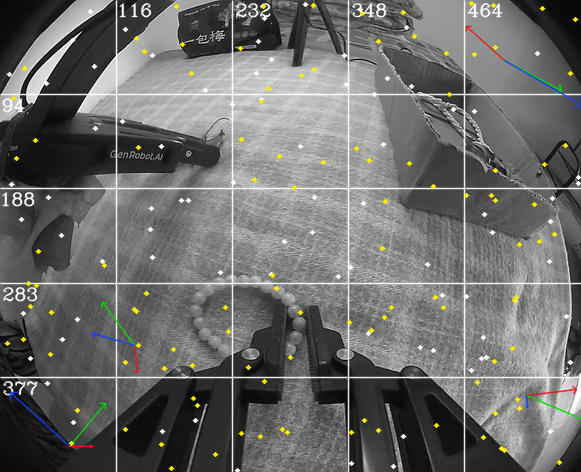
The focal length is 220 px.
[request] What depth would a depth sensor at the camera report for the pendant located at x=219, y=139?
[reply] 0.182 m
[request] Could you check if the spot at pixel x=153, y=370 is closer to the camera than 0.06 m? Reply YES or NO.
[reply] NO
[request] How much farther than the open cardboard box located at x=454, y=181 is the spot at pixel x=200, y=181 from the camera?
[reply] 0.053 m
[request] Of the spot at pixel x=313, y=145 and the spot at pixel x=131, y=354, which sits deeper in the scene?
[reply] The spot at pixel x=313, y=145
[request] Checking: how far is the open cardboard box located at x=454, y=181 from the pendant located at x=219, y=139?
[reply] 0.195 m
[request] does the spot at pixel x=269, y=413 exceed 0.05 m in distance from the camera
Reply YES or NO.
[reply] YES
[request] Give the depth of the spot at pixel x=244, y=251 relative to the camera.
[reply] 0.139 m
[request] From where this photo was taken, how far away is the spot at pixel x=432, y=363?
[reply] 0.107 m
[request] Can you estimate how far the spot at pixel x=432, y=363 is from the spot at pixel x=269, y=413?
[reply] 0.102 m
